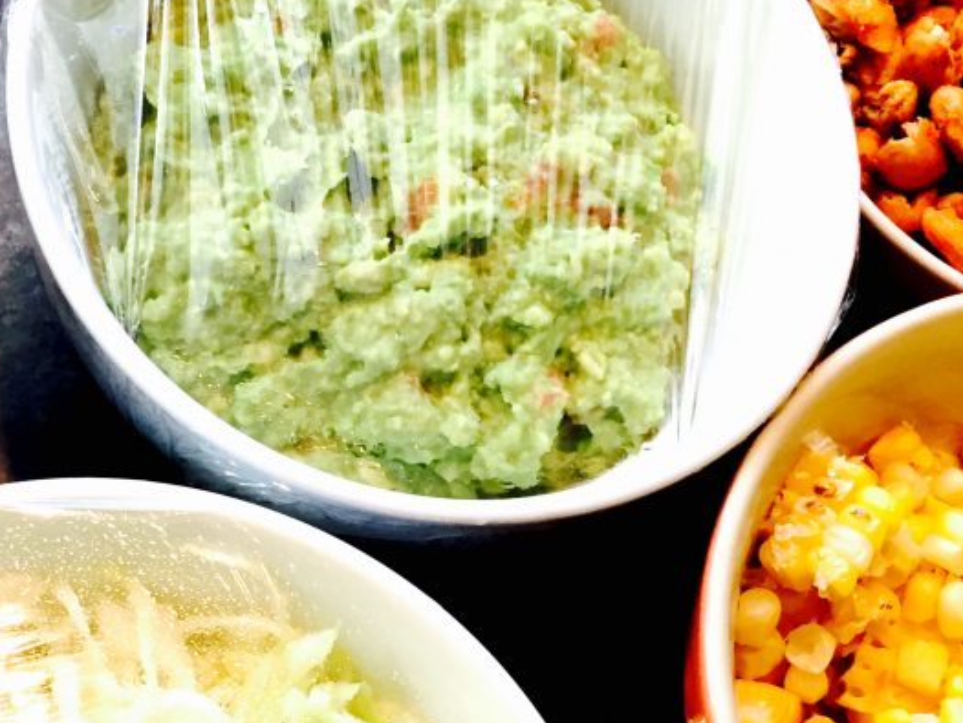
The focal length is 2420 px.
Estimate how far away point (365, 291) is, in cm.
42.2
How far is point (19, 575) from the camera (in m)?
0.40
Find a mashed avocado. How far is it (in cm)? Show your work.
Location: (405, 213)
Opposite edges: (152, 44), (670, 387)
Size in the image = sqrt((670 - 152)**2 + (387 - 44)**2) = 621 px
Actual size ~ 11.1 cm
Distance from the camera = focal length * actual size / size in the image = 2420 * 11.1 / 621 = 43.3 cm
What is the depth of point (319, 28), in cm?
44.2
